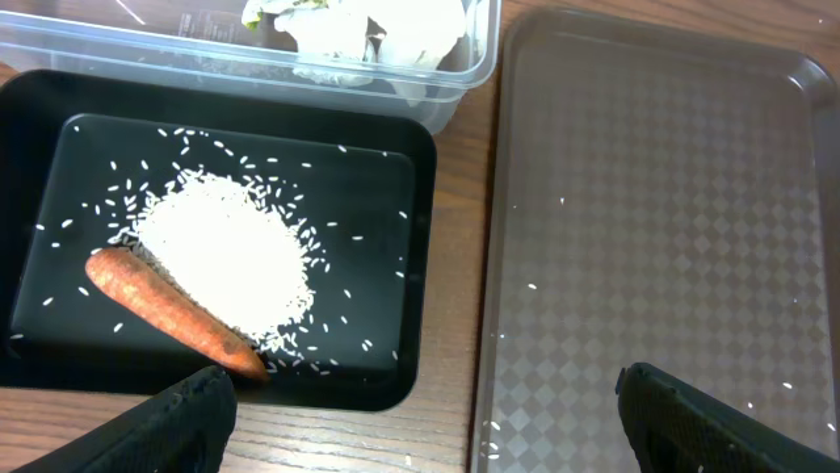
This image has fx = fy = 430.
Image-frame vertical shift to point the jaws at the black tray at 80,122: up
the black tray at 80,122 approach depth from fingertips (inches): 9
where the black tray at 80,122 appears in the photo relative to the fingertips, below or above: above
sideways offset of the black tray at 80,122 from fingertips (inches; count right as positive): -9
